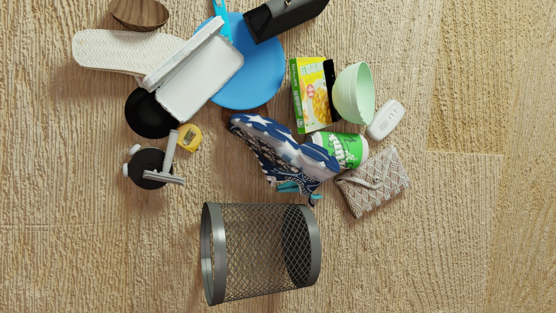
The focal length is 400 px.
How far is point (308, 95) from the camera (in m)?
0.917
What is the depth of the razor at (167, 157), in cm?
86.8
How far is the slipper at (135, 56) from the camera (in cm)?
85.2
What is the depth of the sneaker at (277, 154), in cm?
89.6
